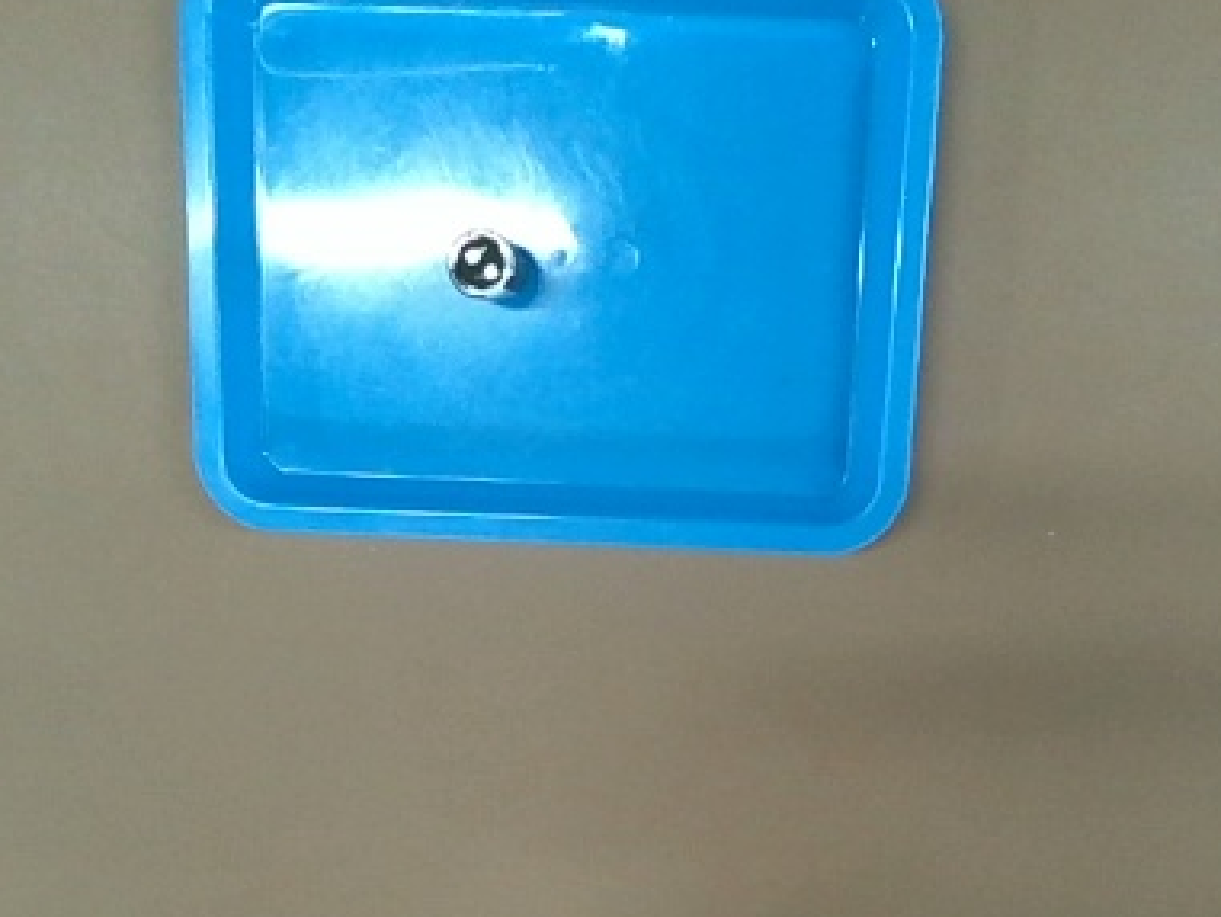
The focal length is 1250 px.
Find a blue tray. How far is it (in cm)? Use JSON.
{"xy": [565, 213], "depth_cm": 57.8}
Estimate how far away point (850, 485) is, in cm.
59.3
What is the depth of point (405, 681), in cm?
62.6
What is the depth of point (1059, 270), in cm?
58.1
